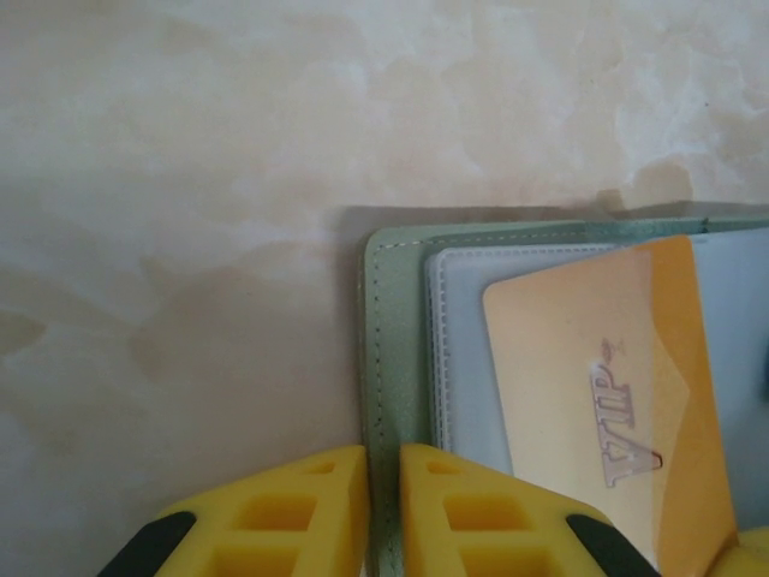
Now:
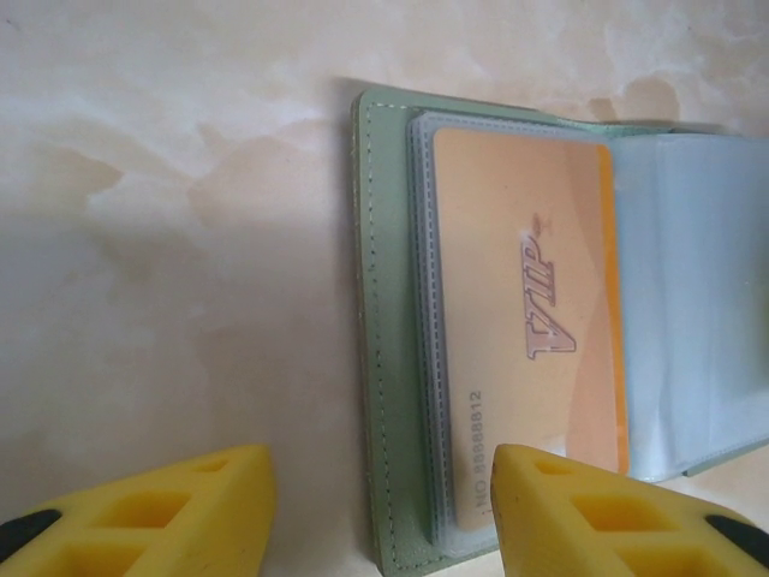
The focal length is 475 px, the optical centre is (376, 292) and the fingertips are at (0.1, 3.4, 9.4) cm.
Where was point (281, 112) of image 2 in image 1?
[244, 235]
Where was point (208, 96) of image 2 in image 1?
[153, 224]
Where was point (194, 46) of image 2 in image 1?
[137, 164]
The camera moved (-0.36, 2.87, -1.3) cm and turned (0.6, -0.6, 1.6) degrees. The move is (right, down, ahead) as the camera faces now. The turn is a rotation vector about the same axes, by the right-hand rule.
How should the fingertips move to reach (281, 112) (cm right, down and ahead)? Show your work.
Same point in image 1: (244, 235)
Lens distortion: small
With the camera's turn undone = (244, 235) rotated by (-0.6, 0.6, -1.6) degrees = (248, 244)
Parallax in y = 244 - 112 = 132 px
Pixels from centre = 244 - 292 = -48 px
Depth = (focal length * move down - pixels from centre * move ahead) / parallax = (475 * 2.87 - (-48) * (-1.3)) / 132 = (1363.25 - 62.4) / 132 = 1300.85 / 132 = 9.9 cm
Right of the camera = (x - centre x) * depth / focal length = (281 - 376) * 9.9 / 475 = -2.0 cm
Down from the camera = (y - centre y) * depth / focal length = (112 - 292) * 9.9 / 475 = -3.8 cm
From the fingertips = (right, down, depth) - fingertips = (-2.0, -3.8, 9.9) - (0.1, 3.4, 9.4) = (-2.1, -7.2, 0.5) cm
Between the fingers? no
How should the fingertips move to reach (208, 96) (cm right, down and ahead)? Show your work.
Same point in image 1: (153, 224)
Lens distortion: small
With the camera's turn undone = (153, 224) rotated by (-0.6, 0.6, -1.6) degrees = (158, 236)
Parallax in y = 236 - 96 = 140 px
Pixels from centre = 236 - 292 = -56 px
Depth = (focal length * move down - pixels from centre * move ahead) / parallax = (475 * 2.87 - (-56) * (-1.3)) / 140 = (1363.25 - 72.8) / 140 = 1290.45 / 140 = 9.2 cm
Right of the camera = (x - centre x) * depth / focal length = (208 - 376) * 9.2 / 475 = -3.3 cm
Down from the camera = (y - centre y) * depth / focal length = (96 - 292) * 9.2 / 475 = -3.8 cm
From the fingertips = (right, down, depth) - fingertips = (-3.3, -3.8, 9.2) - (0.1, 3.4, 9.4) = (-3.4, -7.2, -0.2) cm
Between the fingers? no
